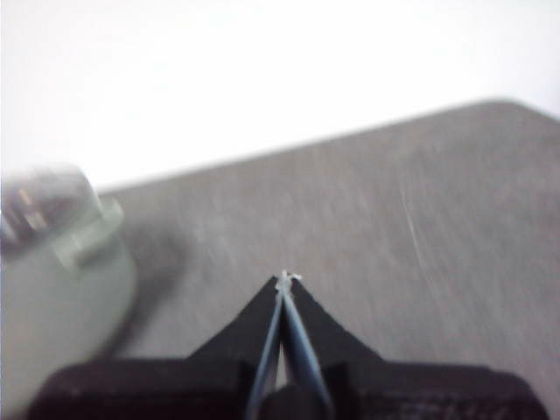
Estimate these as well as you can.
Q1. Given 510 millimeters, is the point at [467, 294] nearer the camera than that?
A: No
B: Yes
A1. B

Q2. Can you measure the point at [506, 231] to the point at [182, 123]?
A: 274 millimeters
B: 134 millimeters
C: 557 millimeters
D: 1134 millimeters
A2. C

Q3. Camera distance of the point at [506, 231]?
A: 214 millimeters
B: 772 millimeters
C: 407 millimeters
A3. C

